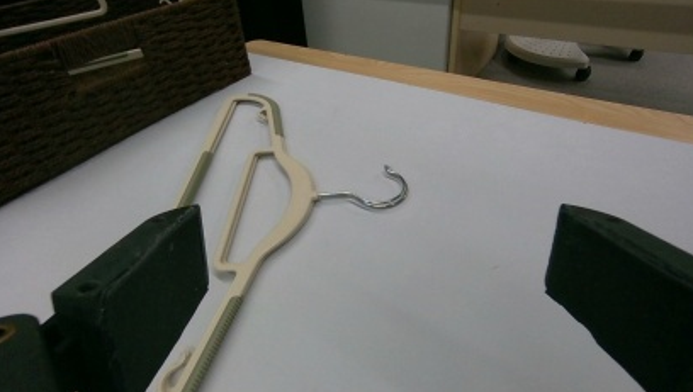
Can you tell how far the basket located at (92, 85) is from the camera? Close to 38.5 cm.
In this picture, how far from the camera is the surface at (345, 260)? Somewhere near 27.4 cm.
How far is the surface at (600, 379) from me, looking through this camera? The surface at (600, 379) sits about 19.7 cm away.
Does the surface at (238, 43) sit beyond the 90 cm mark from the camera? No
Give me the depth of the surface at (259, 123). 43.8 cm.
